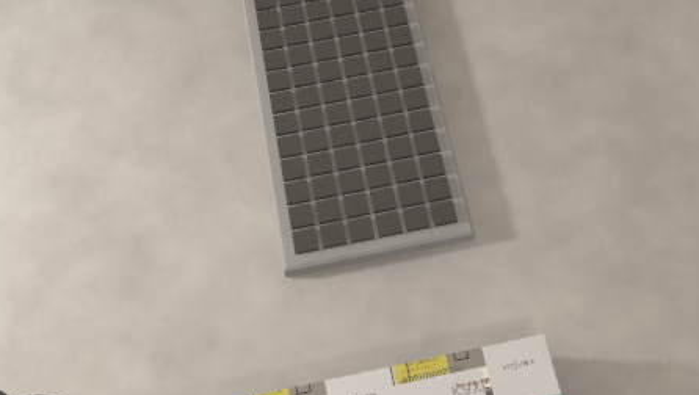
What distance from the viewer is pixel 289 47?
83.7 centimetres

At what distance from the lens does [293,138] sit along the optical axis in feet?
2.62

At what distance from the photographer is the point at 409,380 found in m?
0.68

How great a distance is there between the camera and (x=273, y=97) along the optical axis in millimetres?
817

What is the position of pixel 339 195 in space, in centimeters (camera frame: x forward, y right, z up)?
(77.7, -0.7, 0.2)

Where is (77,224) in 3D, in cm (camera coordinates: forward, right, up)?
(80.1, -18.9, -1.9)

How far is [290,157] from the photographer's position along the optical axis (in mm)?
795

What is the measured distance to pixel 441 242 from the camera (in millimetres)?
758

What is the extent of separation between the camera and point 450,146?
0.79m

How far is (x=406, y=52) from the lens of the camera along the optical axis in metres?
0.82

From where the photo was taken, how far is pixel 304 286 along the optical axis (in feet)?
2.50
